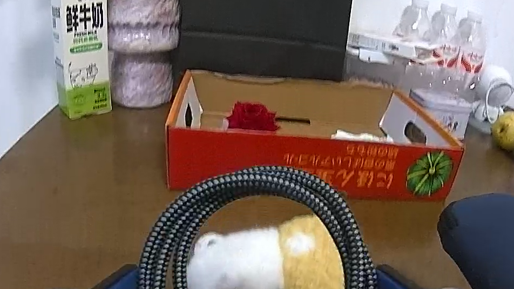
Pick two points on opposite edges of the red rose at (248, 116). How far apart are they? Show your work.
Actual size: about 5.3 cm
Edges: (228, 115), (276, 118)
Size in pixels = sqrt((276 - 228)^2 + (118 - 115)^2) = 48 px
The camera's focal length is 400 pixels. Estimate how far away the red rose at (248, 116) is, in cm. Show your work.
Depth = focal length * actual size / size in pixels = 400 * 5.3 / 48 = 44.2 cm
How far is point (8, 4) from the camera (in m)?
0.616
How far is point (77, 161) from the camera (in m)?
0.447
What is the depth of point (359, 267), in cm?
13.2
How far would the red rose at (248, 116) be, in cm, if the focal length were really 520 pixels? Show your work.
Depth = focal length * actual size / size in pixels = 520 * 5.3 / 48 = 57.4 cm
